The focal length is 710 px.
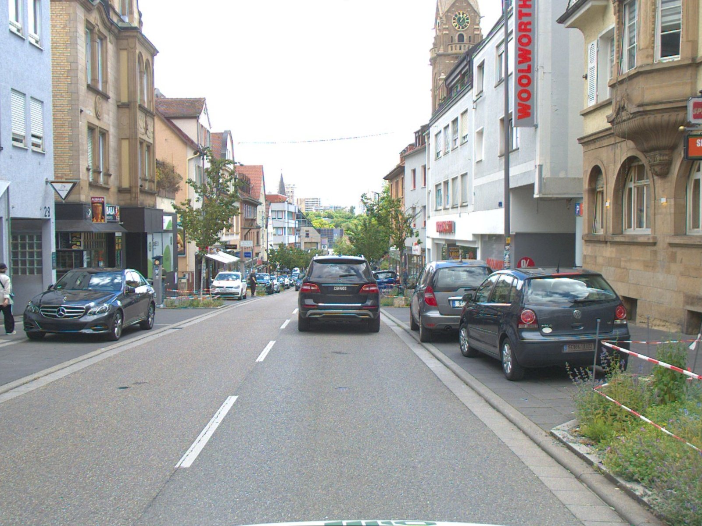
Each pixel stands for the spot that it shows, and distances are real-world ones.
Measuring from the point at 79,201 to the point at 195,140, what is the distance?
82.4 feet

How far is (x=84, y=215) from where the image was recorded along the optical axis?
24916 mm

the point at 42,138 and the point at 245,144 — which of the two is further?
the point at 245,144

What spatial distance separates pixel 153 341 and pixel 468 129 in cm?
2139

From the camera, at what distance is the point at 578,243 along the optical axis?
74.1 ft

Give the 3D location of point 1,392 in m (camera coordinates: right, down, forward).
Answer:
(-4.40, 1.56, 8.89)

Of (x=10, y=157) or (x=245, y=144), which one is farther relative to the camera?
(x=245, y=144)

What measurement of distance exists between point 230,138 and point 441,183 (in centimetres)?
3043

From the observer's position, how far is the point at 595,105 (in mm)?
18217

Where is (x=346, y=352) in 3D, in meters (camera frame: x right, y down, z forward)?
(-0.07, 1.54, 12.76)

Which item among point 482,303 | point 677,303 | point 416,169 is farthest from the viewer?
point 416,169

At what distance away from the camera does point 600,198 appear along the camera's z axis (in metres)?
18.5

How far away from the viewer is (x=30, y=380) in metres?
9.83

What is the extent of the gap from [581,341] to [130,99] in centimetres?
2498

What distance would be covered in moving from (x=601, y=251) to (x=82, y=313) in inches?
495

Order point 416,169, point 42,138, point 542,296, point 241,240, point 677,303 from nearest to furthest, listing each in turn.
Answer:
1. point 542,296
2. point 677,303
3. point 42,138
4. point 416,169
5. point 241,240

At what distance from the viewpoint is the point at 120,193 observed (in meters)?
29.6

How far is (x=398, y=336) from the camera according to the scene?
15.7 m

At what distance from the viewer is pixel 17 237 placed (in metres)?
22.4

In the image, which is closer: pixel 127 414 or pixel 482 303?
pixel 127 414

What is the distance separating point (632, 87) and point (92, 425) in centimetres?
1225

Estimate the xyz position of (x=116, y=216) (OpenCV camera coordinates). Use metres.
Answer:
(-9.40, -1.77, 28.36)

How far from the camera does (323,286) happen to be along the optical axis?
15.6m
